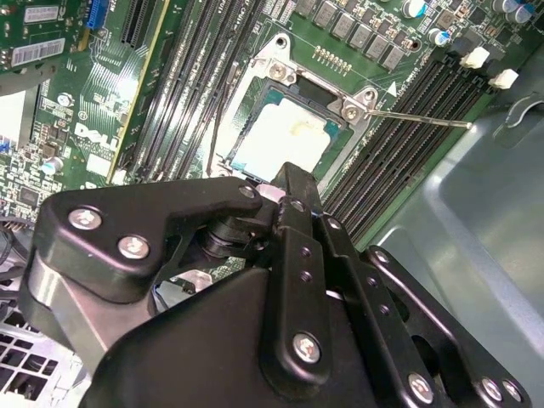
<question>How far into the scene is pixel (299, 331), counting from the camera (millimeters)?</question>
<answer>It's about 64 mm away.</answer>
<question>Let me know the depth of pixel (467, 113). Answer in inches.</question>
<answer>I'd estimate 7.5 in.</answer>
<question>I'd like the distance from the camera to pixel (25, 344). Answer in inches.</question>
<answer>It's 9.4 in away.</answer>
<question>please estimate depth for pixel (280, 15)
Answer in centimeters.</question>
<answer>Close to 16.8 cm.</answer>
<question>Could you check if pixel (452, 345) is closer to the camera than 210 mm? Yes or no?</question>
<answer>yes</answer>
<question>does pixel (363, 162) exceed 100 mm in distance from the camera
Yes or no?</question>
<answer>yes</answer>
